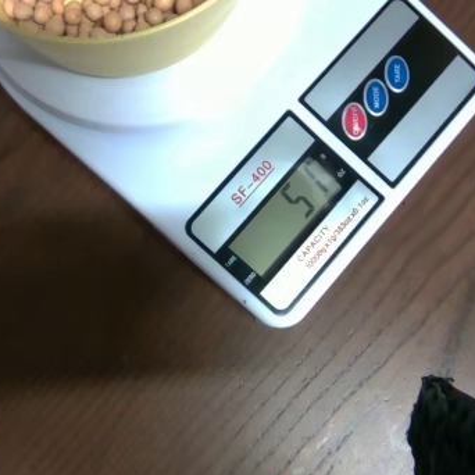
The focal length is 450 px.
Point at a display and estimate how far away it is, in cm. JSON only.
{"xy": [304, 195], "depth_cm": 18.2}
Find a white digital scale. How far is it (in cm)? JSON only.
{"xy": [267, 145], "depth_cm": 18.3}
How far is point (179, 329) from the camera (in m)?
0.186
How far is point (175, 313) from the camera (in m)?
0.187
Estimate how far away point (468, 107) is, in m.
0.194
